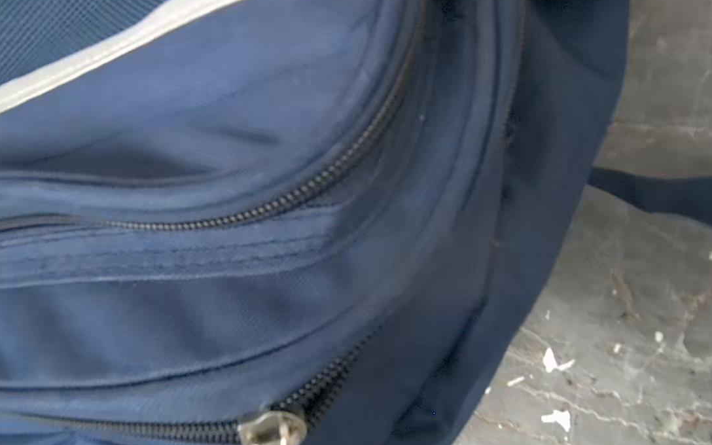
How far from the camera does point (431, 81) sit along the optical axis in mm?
105

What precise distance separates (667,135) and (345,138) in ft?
0.63

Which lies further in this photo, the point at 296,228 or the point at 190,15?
the point at 190,15

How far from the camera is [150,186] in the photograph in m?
0.10

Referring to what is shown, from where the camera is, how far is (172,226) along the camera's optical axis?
0.10 meters

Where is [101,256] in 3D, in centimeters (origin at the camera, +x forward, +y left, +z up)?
(10.0, 6.2, -0.7)

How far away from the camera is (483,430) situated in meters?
0.21

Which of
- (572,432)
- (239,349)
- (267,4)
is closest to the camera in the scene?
(239,349)

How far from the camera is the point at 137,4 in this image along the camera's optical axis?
5.30 inches

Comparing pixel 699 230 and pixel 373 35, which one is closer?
pixel 373 35

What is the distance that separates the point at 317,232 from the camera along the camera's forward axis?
92 millimetres

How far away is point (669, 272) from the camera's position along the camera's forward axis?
0.21m

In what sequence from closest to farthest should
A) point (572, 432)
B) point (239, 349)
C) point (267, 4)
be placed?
point (239, 349)
point (267, 4)
point (572, 432)

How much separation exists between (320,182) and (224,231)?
0.02 meters

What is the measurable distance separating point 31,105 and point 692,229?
265mm

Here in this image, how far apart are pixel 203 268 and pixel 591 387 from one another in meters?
0.19

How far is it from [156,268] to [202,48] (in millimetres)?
57

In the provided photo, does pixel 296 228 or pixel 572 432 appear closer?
pixel 296 228

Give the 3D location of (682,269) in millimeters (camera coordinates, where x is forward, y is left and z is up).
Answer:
(212, -139, -21)

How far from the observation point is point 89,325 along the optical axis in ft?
0.32

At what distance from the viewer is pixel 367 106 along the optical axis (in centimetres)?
9.6

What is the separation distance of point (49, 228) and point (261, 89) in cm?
6.4

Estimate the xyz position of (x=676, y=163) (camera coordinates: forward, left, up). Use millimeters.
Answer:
(223, -139, 22)
